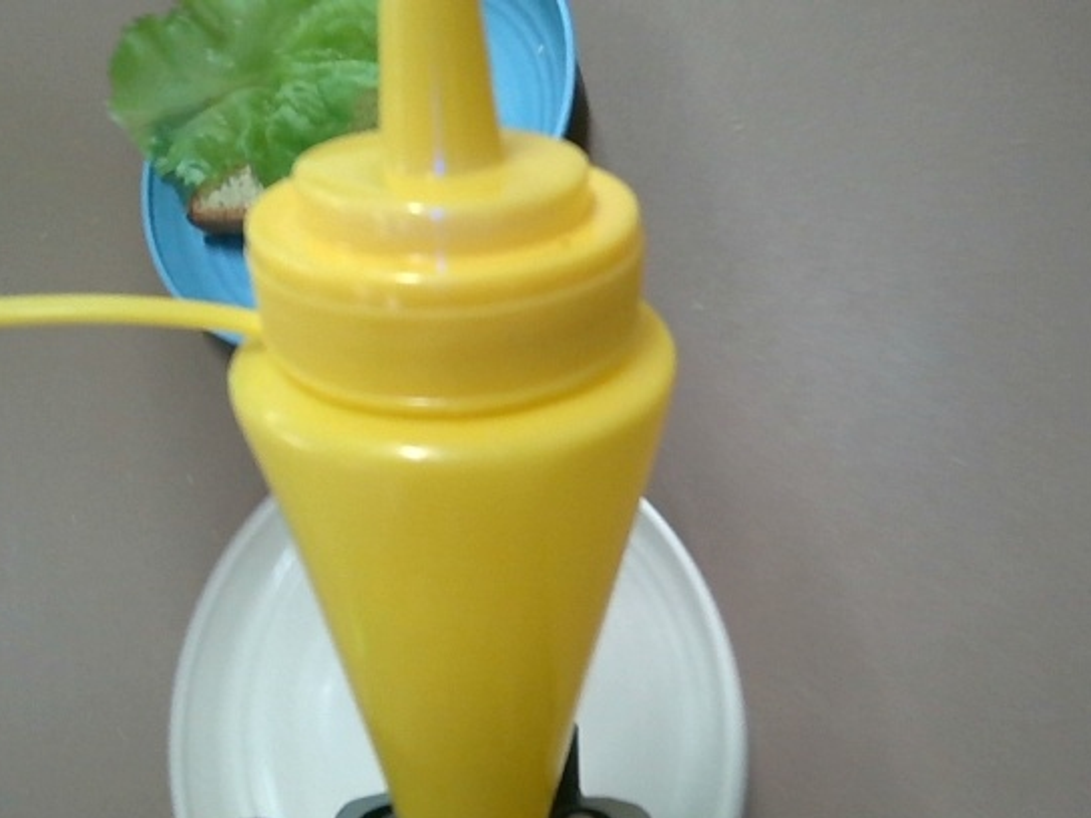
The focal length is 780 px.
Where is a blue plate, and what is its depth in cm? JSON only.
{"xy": [527, 31], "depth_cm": 31.5}
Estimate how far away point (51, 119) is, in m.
0.419
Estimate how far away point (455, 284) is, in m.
0.067
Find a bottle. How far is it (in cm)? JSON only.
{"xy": [451, 386], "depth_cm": 7.0}
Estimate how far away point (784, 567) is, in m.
0.247
